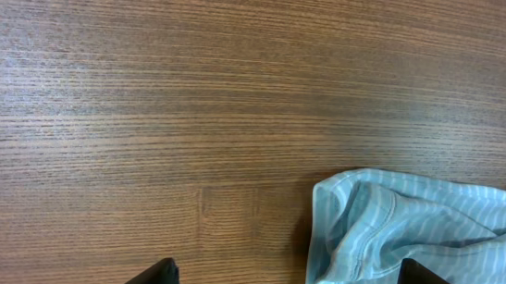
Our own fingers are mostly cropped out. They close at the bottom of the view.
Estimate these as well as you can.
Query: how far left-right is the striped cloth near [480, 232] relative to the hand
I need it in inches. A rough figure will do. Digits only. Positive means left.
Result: -6
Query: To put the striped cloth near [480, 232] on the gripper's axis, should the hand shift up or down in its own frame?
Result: down
